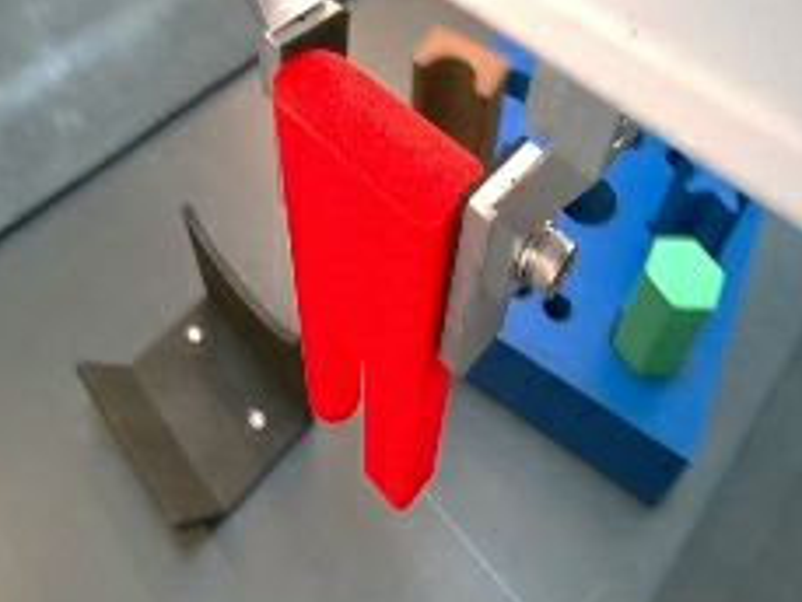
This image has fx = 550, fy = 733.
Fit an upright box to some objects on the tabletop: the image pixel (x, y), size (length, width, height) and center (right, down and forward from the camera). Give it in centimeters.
- black metal bracket: [218, 400], [11.7, 10.4, 5.9], [-13.5, 5.1, 34.5] cm

